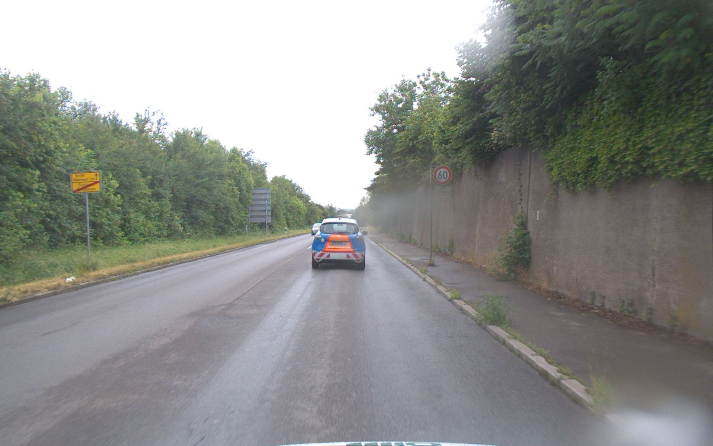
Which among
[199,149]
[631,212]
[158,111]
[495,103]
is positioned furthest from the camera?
[158,111]

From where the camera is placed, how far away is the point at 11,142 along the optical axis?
1647 centimetres

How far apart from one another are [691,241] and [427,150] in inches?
1340

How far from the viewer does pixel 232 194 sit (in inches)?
2103

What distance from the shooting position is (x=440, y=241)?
1124 inches

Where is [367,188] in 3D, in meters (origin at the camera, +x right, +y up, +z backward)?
(0.69, 3.77, -75.83)

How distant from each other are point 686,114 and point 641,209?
1817mm

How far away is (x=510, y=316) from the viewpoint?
893 cm

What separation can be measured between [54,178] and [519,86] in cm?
1675

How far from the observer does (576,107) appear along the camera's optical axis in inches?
441

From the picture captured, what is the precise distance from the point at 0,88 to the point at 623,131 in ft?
67.5

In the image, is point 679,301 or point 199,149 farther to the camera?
point 199,149

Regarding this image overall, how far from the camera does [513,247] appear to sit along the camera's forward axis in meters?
14.5

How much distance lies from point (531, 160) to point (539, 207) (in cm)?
133

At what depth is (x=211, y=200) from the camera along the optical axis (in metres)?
46.7

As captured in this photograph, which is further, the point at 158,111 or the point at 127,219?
the point at 158,111

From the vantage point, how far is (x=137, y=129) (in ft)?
151

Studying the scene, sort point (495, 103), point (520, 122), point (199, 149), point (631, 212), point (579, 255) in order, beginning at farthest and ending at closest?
point (199, 149)
point (495, 103)
point (520, 122)
point (579, 255)
point (631, 212)

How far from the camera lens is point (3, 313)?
35.3 feet

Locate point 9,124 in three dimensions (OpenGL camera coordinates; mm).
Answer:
(-10536, 2693, -17927)

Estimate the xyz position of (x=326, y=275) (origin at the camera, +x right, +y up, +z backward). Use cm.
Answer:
(-97, -146, -1644)

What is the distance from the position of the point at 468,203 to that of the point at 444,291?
9.64 meters

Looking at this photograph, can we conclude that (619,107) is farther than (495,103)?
No
